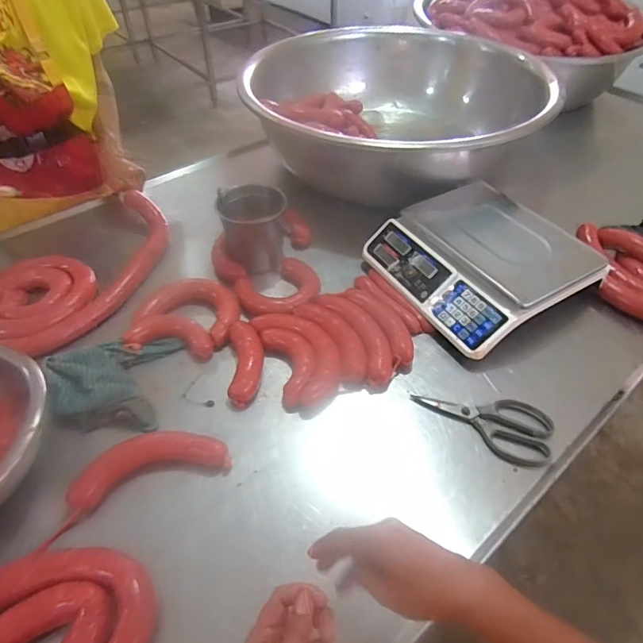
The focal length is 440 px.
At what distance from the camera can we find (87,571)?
50.5 cm

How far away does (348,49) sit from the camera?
1195 mm

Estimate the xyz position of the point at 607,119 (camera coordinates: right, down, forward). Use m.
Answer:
(0.907, -0.640, 1.394)

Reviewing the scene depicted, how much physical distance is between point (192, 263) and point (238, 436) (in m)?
0.689

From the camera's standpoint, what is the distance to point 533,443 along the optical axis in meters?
0.643

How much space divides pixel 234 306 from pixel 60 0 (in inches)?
26.72

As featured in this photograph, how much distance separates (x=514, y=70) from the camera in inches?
41.90

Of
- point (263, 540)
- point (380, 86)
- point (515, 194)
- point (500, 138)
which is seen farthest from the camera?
point (380, 86)

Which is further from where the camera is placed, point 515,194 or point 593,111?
point 593,111

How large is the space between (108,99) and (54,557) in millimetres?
924

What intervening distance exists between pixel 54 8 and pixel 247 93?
1.255ft

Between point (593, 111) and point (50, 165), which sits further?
point (593, 111)

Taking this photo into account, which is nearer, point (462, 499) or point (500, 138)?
point (462, 499)

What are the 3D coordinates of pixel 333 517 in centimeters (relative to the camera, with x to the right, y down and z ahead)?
(1.5, 26.3, 58.8)

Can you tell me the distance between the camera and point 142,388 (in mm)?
704

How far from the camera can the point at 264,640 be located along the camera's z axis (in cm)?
38.0

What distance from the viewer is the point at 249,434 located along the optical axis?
661mm

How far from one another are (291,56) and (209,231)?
0.505 metres

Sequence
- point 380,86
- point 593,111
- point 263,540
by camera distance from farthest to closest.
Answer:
point 593,111, point 380,86, point 263,540

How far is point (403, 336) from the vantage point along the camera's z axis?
0.738 metres

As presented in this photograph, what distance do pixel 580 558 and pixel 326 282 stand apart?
43.15 inches

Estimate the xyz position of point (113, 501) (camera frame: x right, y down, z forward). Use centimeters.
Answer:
(-27.8, 24.1, 58.9)

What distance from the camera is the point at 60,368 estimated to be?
2.236 ft
